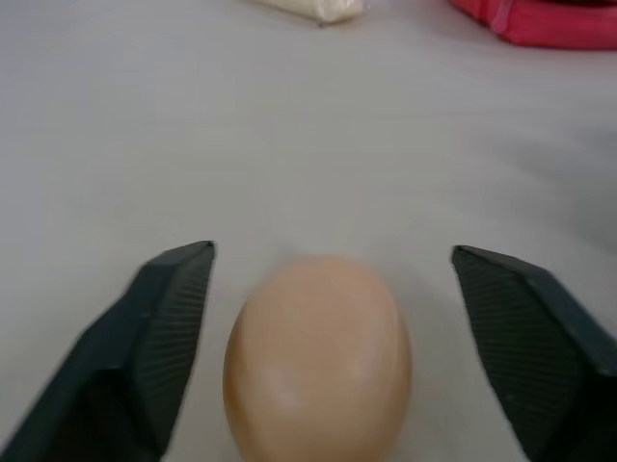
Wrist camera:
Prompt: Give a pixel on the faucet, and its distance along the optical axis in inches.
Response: No faucet visible.

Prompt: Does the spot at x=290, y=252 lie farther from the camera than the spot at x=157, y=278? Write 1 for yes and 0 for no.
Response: 1

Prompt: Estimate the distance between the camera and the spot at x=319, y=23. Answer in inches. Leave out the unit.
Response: 12.8

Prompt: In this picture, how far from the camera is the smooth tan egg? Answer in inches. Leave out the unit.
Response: 2.7

